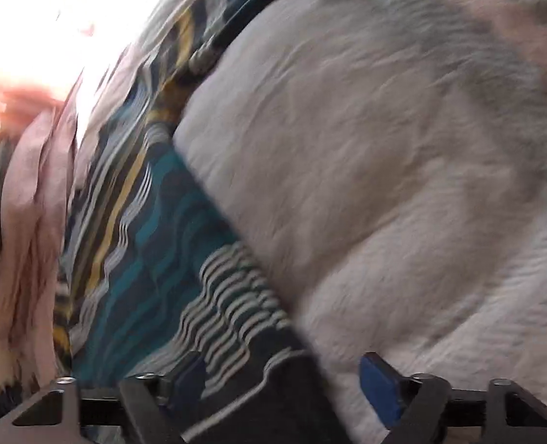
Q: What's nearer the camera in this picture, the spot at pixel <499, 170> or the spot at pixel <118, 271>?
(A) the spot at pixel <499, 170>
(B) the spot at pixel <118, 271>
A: A
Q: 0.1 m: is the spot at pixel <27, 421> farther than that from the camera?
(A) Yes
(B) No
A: B
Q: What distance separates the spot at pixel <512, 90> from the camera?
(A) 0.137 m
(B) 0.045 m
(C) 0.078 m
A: A
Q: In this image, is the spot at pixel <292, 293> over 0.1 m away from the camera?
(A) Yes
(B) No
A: A
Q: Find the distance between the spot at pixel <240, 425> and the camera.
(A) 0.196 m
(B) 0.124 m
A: A
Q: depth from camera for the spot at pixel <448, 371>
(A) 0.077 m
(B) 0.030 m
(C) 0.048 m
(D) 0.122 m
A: D
